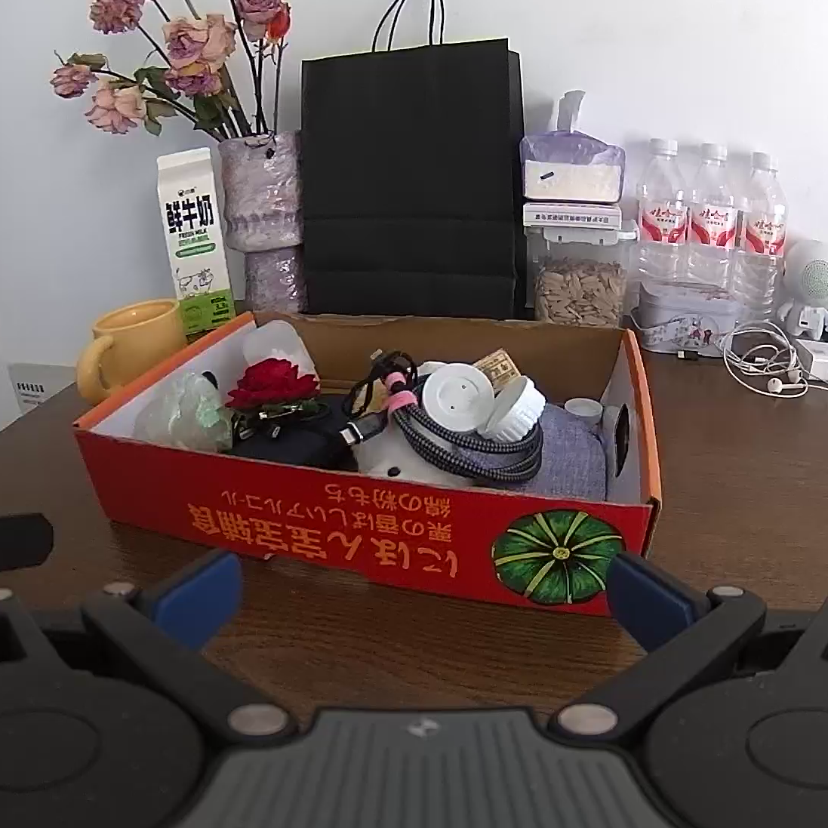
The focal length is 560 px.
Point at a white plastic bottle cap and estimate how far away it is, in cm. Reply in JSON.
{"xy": [518, 404], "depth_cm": 28.5}
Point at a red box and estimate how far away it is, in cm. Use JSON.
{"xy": [417, 537], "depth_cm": 25.1}
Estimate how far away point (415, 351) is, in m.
0.453
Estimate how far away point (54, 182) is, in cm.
82.6
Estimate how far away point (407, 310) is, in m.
0.635
